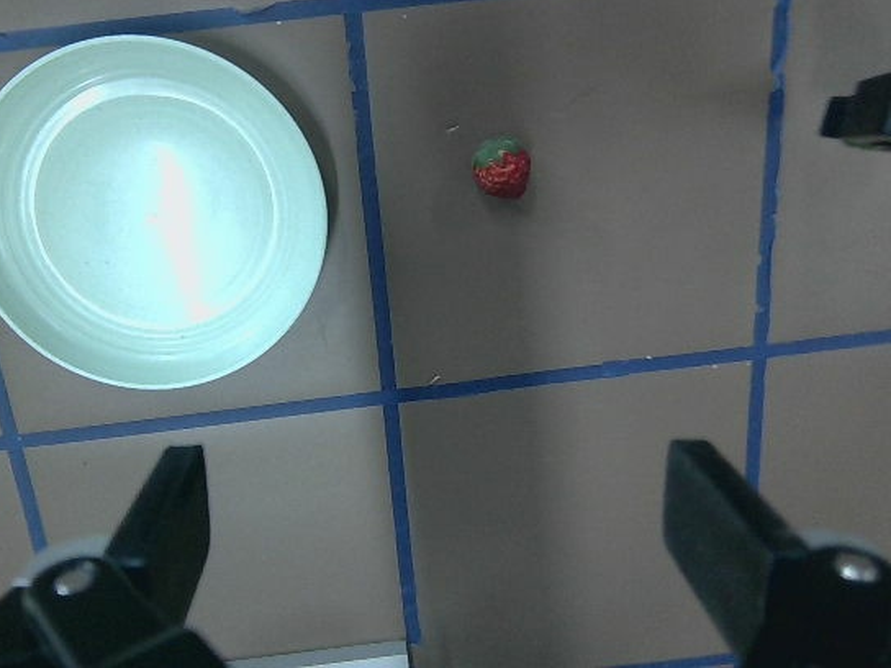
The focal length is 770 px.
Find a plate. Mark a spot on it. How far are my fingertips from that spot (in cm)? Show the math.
Where the fingertips would meet: pixel (434, 458), depth ≈ 15.9 cm
Plate: pixel (143, 205), depth ≈ 43.5 cm
Forward = object depth − fingertip depth = 43.5 − 15.9 = 27.6 cm
Right of the fingertips ≈ -14.6 cm
Down from the fingertips ≈ -7.7 cm
Distance = √(forward² + right² + down²) = √(27.6² + (-14.6)² + (-7.7)²) = 32.2 cm
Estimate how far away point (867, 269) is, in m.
0.478
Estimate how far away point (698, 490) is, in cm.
13.0
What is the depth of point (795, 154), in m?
0.452
